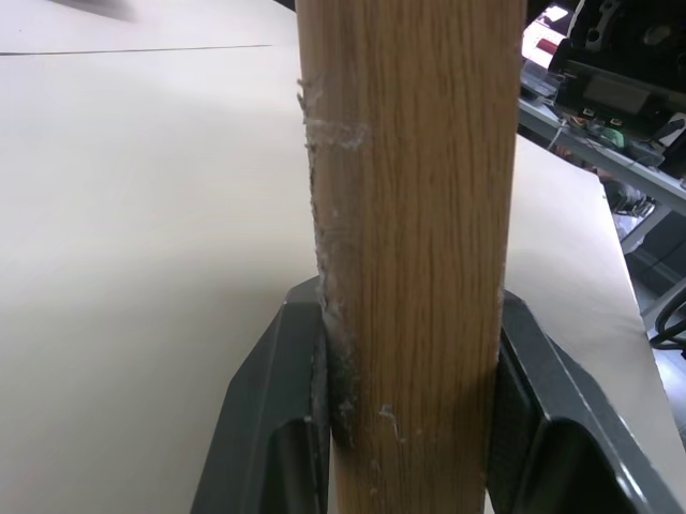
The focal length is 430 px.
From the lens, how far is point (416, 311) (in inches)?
2.41

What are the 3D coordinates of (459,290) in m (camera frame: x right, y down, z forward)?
(0.017, 0.005, 0.061)

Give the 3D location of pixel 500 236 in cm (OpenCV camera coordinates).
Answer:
(2.3, -0.3, 6.1)

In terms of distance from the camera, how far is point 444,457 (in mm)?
68

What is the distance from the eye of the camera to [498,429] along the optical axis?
0.216 feet

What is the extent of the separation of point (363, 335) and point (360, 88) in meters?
0.035

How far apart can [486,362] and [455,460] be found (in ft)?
0.060

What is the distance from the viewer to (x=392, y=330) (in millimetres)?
62

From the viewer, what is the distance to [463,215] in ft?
0.196

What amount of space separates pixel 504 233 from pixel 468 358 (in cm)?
1.9

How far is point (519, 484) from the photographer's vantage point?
0.199 feet

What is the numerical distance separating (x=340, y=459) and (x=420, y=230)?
1.67 inches

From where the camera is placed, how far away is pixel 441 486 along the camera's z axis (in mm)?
70

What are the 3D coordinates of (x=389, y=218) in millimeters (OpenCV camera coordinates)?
(6, -5, 59)

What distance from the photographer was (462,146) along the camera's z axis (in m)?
0.058

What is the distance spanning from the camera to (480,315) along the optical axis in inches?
2.47
